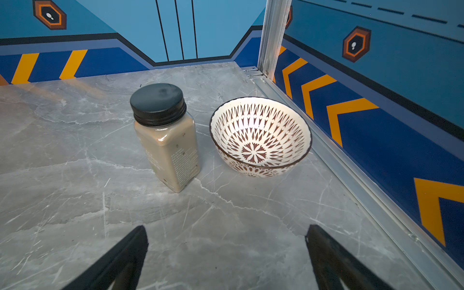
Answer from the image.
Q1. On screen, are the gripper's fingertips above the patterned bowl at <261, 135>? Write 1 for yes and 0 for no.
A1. 0

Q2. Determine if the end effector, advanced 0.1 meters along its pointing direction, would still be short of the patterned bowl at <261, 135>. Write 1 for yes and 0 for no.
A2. 1

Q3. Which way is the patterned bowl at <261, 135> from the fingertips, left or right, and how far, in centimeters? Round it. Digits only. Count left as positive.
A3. -5

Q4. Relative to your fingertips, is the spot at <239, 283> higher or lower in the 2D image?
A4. lower

